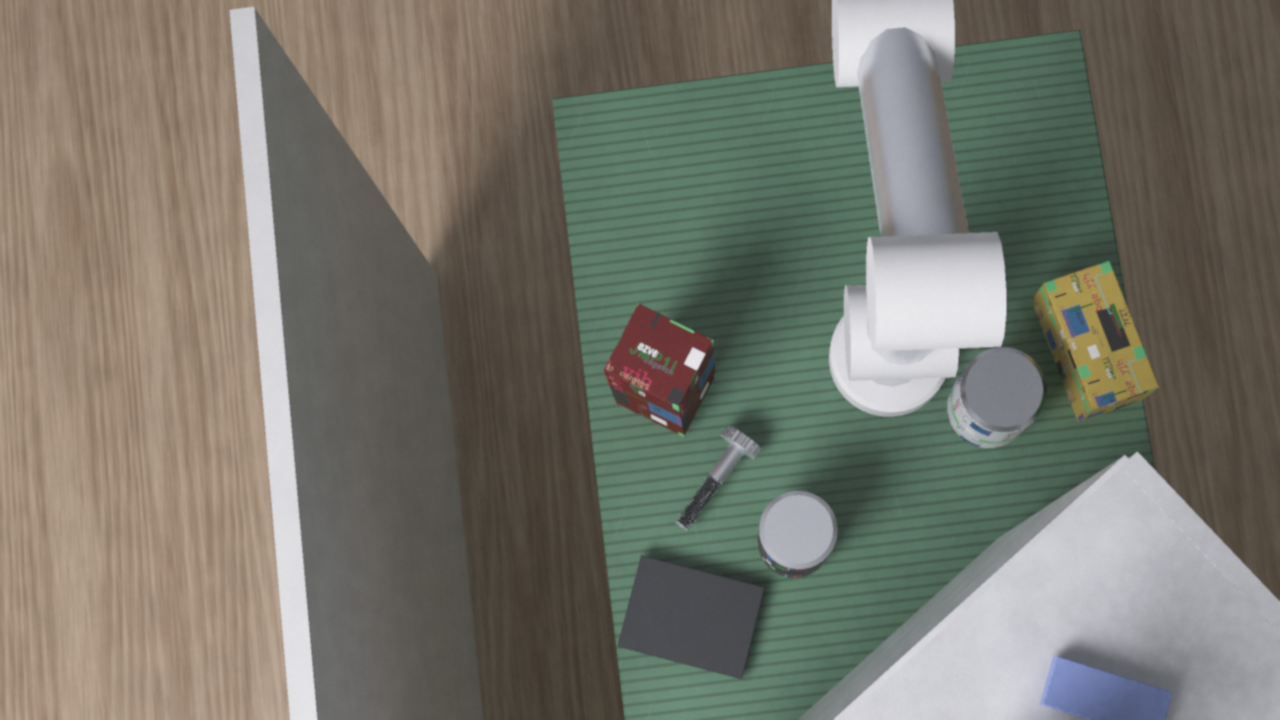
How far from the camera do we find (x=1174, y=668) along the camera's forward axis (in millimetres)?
1151

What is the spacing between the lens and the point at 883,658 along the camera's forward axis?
4.530ft

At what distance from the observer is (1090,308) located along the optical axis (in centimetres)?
169.8

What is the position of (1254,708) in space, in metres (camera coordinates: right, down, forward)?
(0.364, 0.206, 1.145)

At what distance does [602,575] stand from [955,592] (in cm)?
107.4

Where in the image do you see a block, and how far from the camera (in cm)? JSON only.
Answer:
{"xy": [1101, 694], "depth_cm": 113.5}

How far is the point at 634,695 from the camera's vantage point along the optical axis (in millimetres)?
1732

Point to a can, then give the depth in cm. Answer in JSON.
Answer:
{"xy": [996, 397], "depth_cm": 165.4}

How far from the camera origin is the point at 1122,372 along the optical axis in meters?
1.686

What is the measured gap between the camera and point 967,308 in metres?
1.333

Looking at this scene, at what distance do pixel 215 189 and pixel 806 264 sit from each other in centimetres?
104.6

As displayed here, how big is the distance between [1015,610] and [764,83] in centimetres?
79.1

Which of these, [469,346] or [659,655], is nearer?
[659,655]

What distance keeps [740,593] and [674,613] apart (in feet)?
0.202

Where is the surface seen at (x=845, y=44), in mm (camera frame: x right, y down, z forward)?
(159, -244, 1495)

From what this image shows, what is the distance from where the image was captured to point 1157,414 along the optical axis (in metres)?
2.434

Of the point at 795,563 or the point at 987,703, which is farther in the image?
the point at 795,563

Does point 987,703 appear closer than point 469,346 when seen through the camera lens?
Yes

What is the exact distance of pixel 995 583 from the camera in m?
1.165
